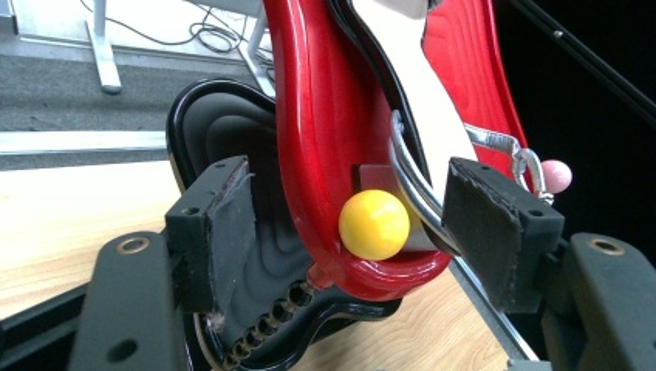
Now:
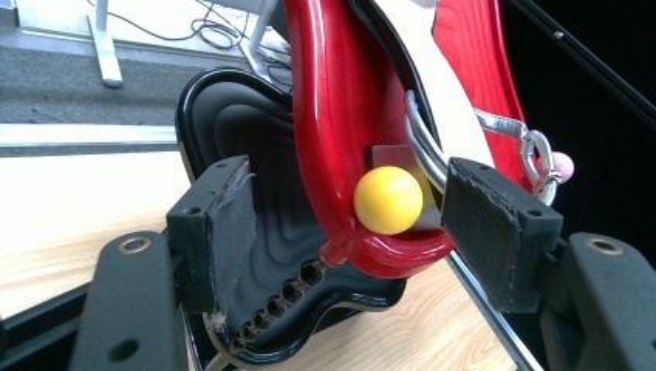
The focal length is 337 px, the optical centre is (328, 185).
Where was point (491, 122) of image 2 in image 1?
[482, 138]
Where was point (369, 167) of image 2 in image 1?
[355, 189]
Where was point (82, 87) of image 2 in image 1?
[81, 93]
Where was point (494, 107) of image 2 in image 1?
[487, 119]
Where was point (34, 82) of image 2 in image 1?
[33, 90]
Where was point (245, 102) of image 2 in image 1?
[238, 113]
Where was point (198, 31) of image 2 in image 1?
[197, 35]
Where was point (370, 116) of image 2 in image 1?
[358, 133]
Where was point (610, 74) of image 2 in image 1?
[611, 73]
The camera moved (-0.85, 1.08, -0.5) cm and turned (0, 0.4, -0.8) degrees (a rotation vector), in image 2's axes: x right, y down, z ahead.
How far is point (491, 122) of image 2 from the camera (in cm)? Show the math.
Match in image 1: (482, 138)
Lens distortion: small
Without the rotation = (482, 138) rotated by (0, -0.4, 0.8) degrees = (480, 140)
Parallax in y = 140 - 122 = 18 px
Pixels from centre = 140 - 185 = -45 px
Depth = (focal length · move down - pixels from centre · move ahead) / parallax = (337 · 1.08 - (-45) · (-0.5)) / 18 = (363.96 - 22.5) / 18 = 341.46 / 18 = 19.0 cm
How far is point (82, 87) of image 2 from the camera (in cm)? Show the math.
Match in image 1: (81, 93)
Lens distortion: small
Without the rotation = (81, 93) rotated by (0, -0.4, 0.8) degrees = (79, 89)
Parallax in x = 79 - 82 = -3 px, too small to triangulate
Depth ≈ 128.4 cm
